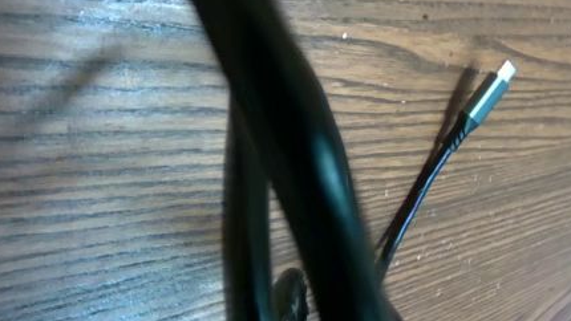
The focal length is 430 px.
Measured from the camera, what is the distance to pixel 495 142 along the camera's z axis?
201 millimetres

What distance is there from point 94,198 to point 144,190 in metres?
0.012

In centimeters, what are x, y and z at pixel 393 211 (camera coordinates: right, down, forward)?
(4.5, 2.1, 17.4)

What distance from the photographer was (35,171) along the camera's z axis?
0.107m

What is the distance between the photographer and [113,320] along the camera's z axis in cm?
12.6

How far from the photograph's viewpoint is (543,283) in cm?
26.4

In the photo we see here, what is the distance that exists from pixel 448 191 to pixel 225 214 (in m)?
0.107

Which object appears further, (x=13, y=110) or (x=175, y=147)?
(x=175, y=147)

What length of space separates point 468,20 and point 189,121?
123 millimetres

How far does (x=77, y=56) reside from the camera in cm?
10.5

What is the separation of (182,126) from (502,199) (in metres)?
0.173

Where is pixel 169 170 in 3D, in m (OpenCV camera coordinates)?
(-0.031, 0.003, 0.123)

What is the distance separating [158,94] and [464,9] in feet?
0.415

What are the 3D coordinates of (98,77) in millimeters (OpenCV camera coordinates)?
(-45, -20, 109)

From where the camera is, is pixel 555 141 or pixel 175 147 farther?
pixel 555 141

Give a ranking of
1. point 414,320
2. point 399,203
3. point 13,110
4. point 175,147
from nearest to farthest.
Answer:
point 13,110 → point 175,147 → point 399,203 → point 414,320

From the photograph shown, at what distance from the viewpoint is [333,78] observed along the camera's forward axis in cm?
14.4

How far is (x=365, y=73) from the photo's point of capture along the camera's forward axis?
15.0 centimetres

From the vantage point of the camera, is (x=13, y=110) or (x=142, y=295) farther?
(x=142, y=295)

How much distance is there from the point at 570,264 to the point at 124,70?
307 mm

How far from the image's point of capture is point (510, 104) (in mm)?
201

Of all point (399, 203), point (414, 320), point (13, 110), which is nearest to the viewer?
point (13, 110)

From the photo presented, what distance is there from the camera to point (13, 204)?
4.21 inches
